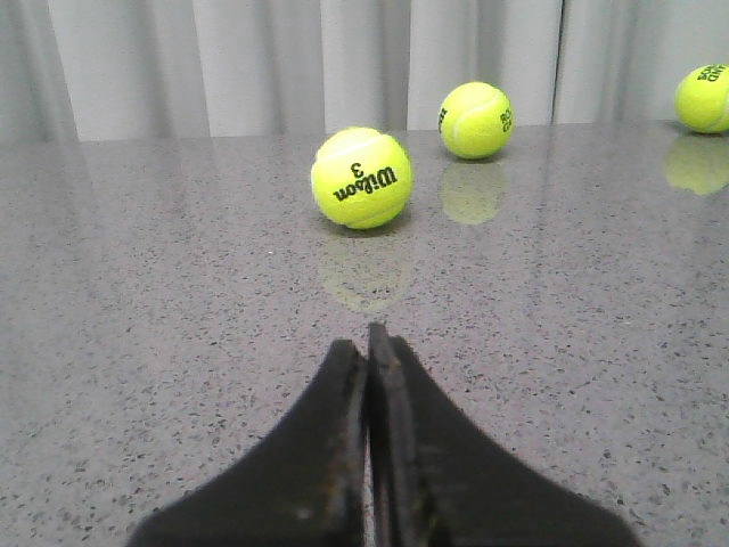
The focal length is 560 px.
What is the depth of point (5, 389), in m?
0.254
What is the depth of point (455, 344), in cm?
26.2
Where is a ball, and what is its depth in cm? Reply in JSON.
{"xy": [360, 170], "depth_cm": 35.9}
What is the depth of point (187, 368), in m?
0.259
